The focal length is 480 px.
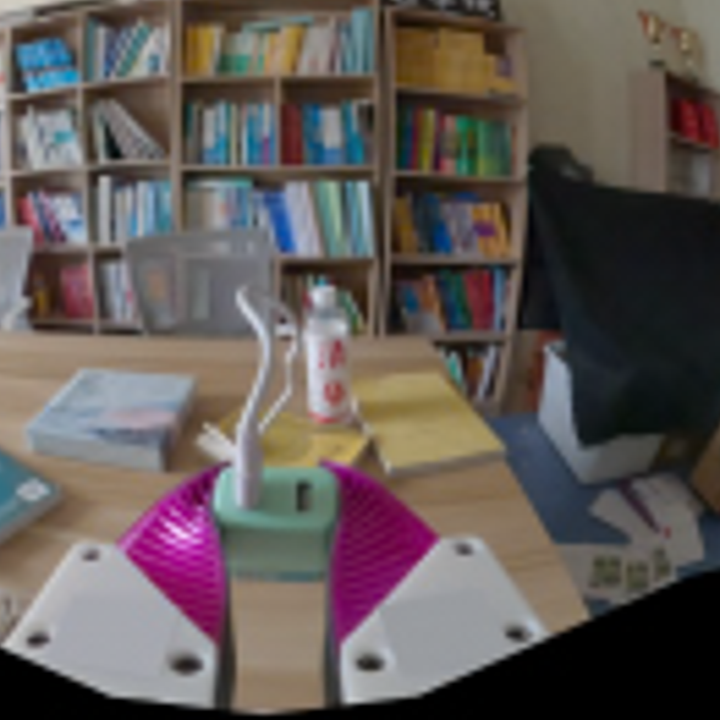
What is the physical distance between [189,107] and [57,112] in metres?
0.592

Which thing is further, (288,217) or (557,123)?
(557,123)

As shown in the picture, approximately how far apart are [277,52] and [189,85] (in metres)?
0.382

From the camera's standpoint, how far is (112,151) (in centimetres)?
161.1

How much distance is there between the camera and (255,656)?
35.7 cm

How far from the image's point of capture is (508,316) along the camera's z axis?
2.027 meters

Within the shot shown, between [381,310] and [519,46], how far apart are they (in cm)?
129.4

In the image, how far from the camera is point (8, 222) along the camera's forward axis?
1597 millimetres

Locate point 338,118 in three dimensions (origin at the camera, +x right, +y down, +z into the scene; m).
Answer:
(-0.059, -0.936, 1.714)

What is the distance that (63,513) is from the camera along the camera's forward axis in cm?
47.0

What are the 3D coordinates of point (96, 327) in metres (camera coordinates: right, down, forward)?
(-1.112, -0.114, 1.828)

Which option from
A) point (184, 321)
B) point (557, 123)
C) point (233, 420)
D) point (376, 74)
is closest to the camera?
point (233, 420)

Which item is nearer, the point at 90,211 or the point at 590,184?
the point at 90,211

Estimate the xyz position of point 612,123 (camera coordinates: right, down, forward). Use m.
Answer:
(1.395, -1.124, 2.028)

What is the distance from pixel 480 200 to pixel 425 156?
31.5 centimetres

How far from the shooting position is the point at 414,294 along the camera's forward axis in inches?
76.59

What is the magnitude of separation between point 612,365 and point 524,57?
129.0 centimetres

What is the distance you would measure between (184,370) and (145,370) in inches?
2.87

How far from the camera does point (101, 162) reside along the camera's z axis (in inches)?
62.54

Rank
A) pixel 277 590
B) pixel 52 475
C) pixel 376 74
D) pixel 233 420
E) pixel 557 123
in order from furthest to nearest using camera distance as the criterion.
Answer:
pixel 557 123
pixel 376 74
pixel 233 420
pixel 52 475
pixel 277 590

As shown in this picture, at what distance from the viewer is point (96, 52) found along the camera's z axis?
4.701 feet

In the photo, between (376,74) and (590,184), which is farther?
(590,184)

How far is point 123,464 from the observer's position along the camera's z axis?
572mm
